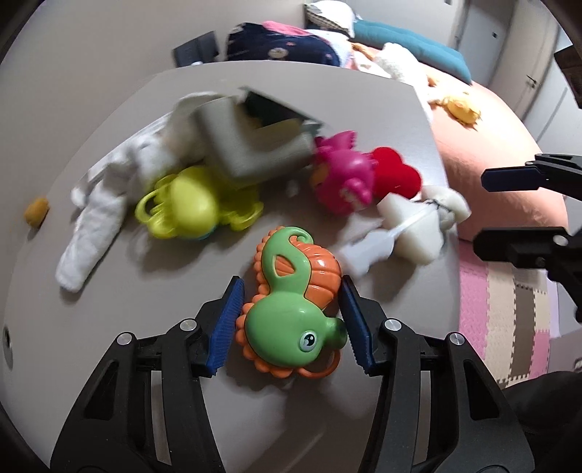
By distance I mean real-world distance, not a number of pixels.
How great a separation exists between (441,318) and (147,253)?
0.685 ft

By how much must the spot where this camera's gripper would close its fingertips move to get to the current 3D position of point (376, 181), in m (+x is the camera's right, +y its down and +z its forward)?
(0.058, -0.069, 0.012)

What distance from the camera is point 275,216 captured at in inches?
5.98

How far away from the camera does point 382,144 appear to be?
0.19 m

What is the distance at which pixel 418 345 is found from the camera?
0.207 ft

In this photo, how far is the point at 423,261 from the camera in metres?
0.11

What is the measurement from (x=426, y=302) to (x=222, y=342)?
123 mm

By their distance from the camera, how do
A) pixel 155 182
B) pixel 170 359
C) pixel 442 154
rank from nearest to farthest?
pixel 170 359 → pixel 155 182 → pixel 442 154

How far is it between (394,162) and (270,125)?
0.302 ft

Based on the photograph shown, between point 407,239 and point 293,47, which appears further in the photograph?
point 293,47

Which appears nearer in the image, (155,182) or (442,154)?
(155,182)

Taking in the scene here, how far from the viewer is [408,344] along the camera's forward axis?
65mm

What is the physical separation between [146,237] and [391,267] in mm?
175

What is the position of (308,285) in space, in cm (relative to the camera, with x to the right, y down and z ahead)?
(0.8, 2.5, 10.4)

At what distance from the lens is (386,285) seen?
12.9 centimetres

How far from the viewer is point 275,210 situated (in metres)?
0.15

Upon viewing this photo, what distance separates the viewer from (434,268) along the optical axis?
133mm

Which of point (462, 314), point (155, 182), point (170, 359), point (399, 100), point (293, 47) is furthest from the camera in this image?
point (462, 314)

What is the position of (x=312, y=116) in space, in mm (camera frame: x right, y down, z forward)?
(21, -120, 211)

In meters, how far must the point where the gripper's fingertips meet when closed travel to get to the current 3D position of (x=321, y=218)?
0.05

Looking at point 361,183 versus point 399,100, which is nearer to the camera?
point 361,183

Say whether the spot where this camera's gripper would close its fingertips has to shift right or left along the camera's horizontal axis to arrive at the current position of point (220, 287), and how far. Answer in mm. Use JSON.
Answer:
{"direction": "left", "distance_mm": 43}

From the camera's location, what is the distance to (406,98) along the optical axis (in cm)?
25.0

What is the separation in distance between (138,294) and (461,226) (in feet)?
3.86

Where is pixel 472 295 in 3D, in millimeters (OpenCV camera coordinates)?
(895, 315, 815)

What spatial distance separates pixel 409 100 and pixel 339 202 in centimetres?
24.9

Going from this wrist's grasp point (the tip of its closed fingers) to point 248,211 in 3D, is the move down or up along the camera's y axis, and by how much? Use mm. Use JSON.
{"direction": "up", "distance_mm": 47}
